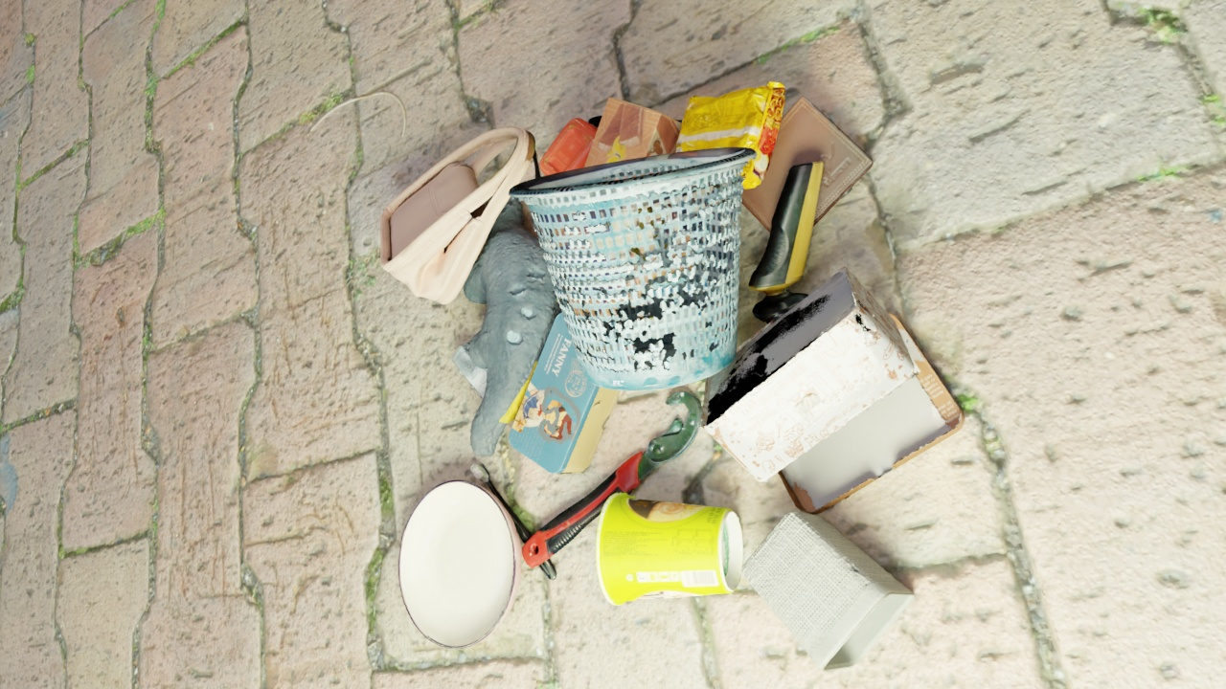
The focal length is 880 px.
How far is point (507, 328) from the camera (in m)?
1.002
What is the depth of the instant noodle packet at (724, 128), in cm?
90.1
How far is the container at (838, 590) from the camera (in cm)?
78.6
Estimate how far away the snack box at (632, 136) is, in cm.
97.9
